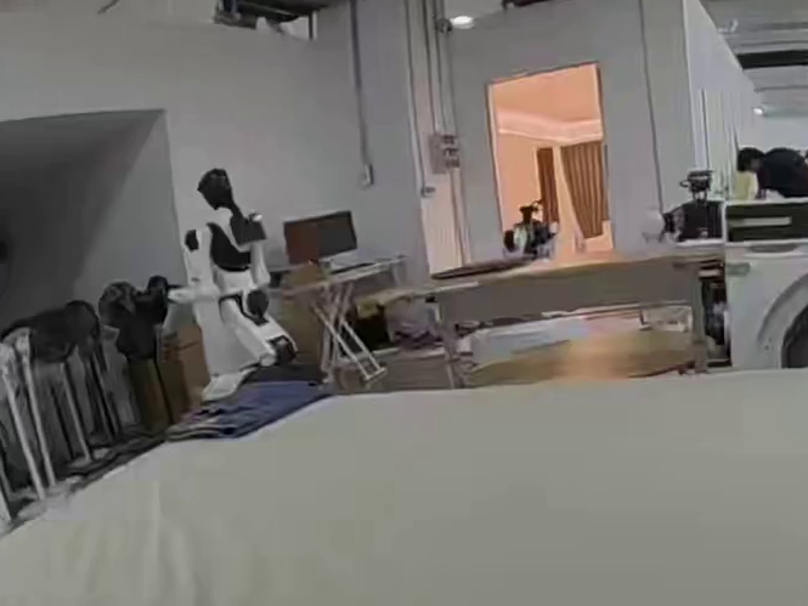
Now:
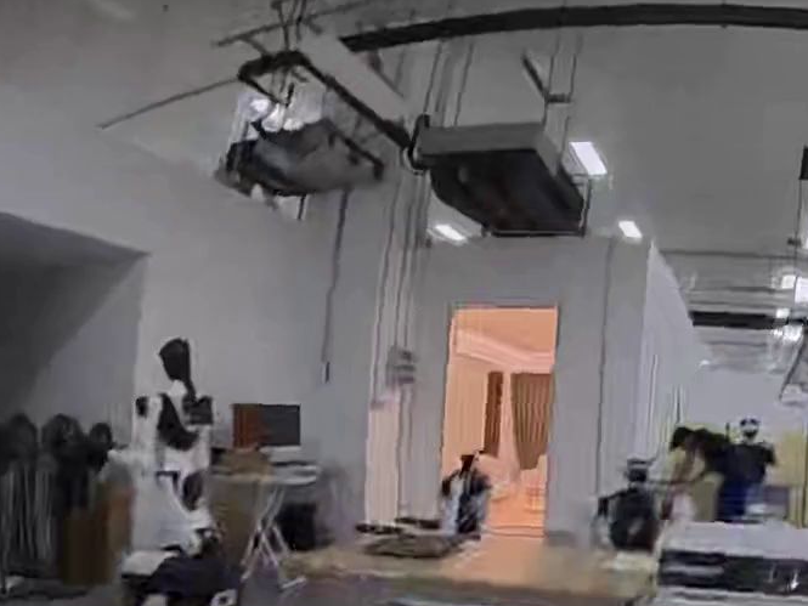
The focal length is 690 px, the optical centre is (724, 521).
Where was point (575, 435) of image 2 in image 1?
[634, 188]
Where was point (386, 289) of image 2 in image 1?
[415, 81]
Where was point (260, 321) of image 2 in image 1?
[293, 143]
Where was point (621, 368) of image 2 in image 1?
[672, 116]
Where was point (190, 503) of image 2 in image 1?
[258, 318]
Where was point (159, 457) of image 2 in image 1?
[219, 283]
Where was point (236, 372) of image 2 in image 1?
[280, 197]
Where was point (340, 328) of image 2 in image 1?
[376, 128]
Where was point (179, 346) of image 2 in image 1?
[216, 176]
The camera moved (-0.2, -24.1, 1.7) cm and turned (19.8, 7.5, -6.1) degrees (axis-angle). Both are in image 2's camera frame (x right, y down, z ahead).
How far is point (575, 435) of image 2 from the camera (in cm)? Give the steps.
Same point in image 1: (634, 188)
Lens distortion: too large to triangulate
Depth by eye ≈ 636.8 cm
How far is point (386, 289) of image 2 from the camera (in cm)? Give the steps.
Same point in image 1: (415, 81)
Lens distortion: too large to triangulate
Depth by eye ≈ 566.3 cm
